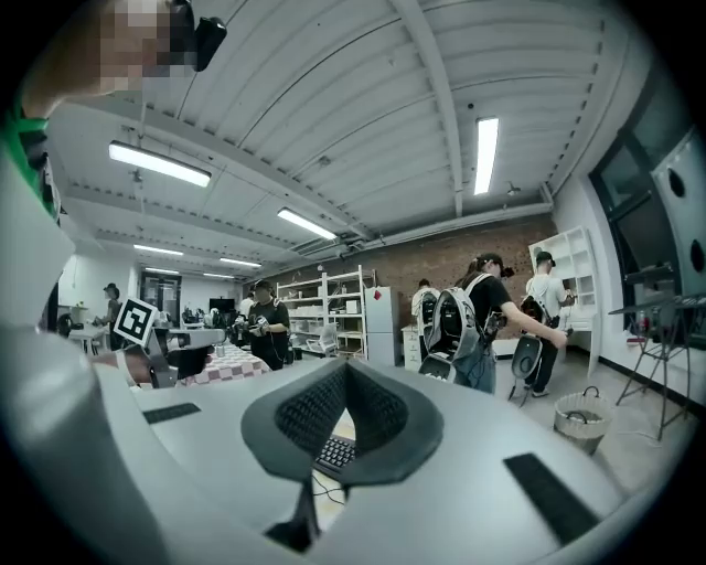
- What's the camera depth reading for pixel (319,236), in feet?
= 12.7
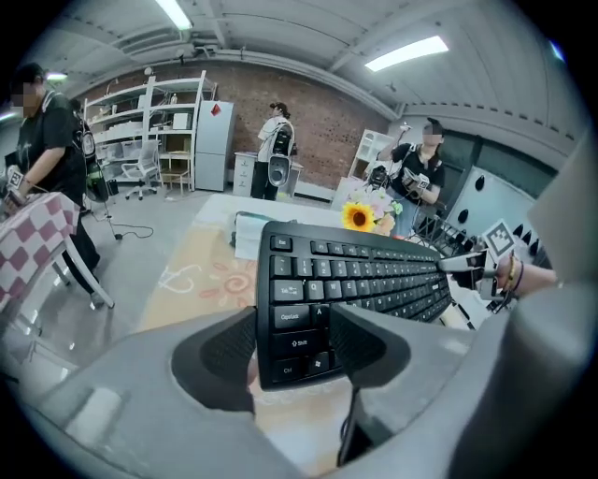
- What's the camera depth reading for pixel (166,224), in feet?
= 4.5
